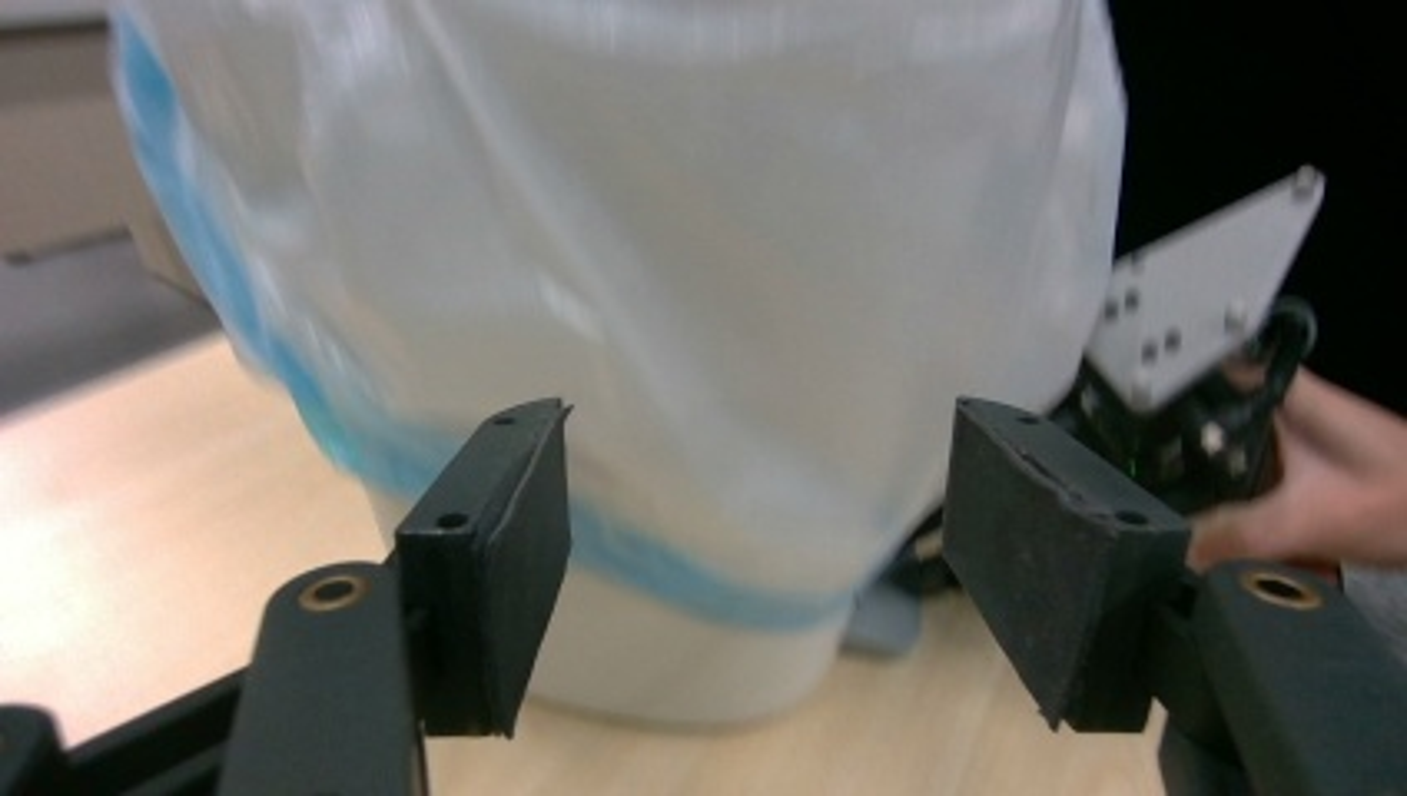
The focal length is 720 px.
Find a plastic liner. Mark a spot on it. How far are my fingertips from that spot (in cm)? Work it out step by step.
Where the fingertips would meet: at (765, 446), depth ≈ 11.4 cm
Plastic liner: at (665, 250), depth ≈ 14.0 cm
Ahead = object depth - fingertip depth = 14.0 - 11.4 = 2.6 cm
Right of the fingertips ≈ -1.7 cm
Down from the fingertips ≈ -3.6 cm
Distance = sqrt(ahead^2 + right^2 + down^2) = sqrt(2.6^2 + (-1.7)^2 + (-3.6)^2) = 4.8 cm
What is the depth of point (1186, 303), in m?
0.226
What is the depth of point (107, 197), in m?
1.302
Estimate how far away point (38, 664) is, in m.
0.268
